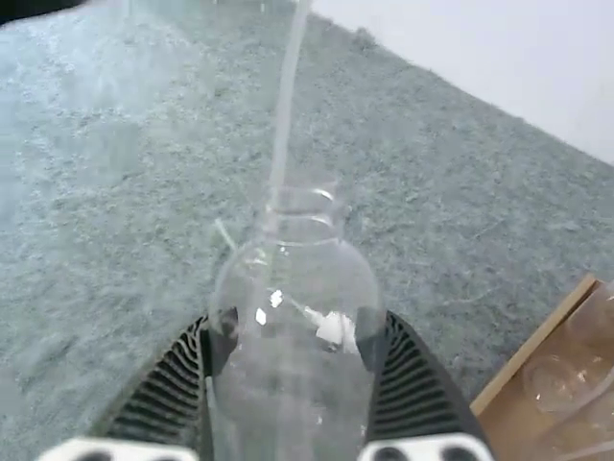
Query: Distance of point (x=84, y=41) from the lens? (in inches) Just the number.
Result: 17.2
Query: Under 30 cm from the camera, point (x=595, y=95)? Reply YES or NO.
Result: NO
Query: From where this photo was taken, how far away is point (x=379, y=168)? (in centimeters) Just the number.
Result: 35.4
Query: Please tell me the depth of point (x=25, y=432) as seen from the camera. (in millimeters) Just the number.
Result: 220
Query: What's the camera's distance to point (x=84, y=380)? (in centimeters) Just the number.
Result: 23.8
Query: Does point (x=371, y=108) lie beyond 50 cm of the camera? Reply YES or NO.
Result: NO
